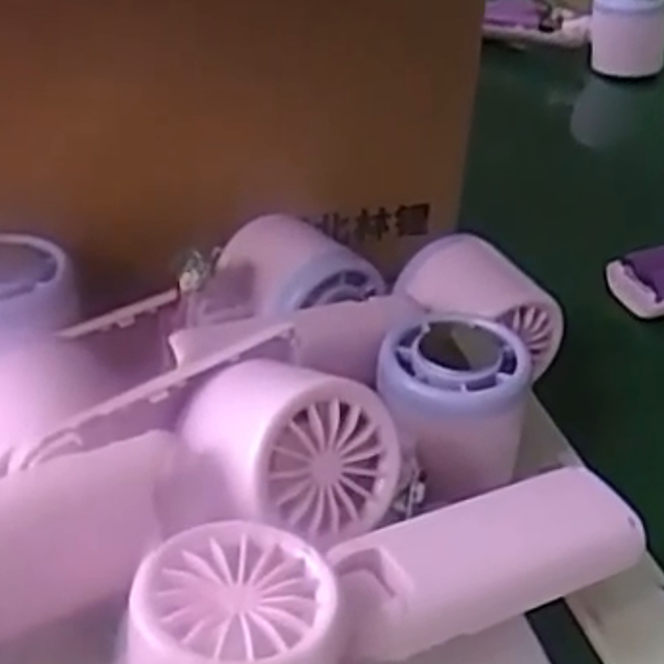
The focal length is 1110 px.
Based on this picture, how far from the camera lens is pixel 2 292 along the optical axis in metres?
0.42

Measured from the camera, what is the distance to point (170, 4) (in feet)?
1.47

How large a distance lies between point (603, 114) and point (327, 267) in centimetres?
46.8

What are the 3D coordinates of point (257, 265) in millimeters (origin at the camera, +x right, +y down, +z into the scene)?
(-30, -27, 462)

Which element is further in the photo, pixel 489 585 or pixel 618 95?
pixel 618 95

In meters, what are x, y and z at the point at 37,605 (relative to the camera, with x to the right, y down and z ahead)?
(-0.078, 0.073, 0.299)

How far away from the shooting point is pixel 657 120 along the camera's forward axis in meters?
0.83

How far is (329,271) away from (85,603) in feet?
0.61

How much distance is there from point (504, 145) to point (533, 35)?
0.09m

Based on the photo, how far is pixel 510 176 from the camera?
0.86 m

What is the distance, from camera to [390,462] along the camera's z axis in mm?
345

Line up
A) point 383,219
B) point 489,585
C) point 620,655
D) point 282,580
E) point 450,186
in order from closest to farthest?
point 282,580
point 489,585
point 620,655
point 383,219
point 450,186

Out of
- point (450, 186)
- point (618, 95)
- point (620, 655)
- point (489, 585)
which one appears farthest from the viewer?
point (618, 95)

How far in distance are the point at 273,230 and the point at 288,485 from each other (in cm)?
16.6

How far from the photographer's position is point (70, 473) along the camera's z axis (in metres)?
0.31

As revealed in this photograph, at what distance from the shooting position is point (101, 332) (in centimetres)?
41.8

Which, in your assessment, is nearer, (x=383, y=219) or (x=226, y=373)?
(x=226, y=373)

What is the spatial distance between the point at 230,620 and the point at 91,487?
0.06 meters

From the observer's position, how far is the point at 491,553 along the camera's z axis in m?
0.33

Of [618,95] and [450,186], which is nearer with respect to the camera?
[450,186]

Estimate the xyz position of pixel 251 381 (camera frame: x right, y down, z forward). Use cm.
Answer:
(-2.5, 1.6, 35.6)

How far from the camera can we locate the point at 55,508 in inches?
11.77

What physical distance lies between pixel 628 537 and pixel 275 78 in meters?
0.27
